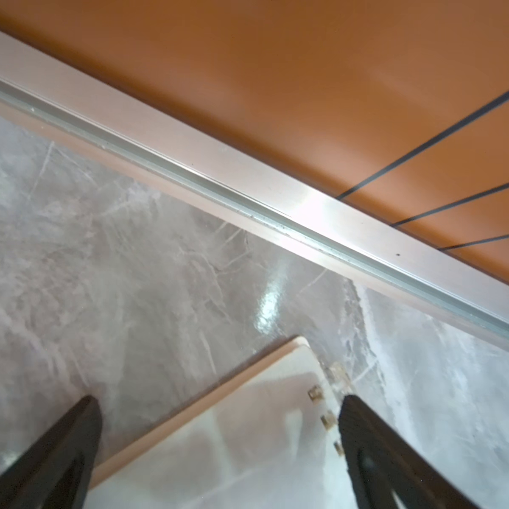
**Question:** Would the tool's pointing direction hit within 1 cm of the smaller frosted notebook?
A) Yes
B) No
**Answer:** B

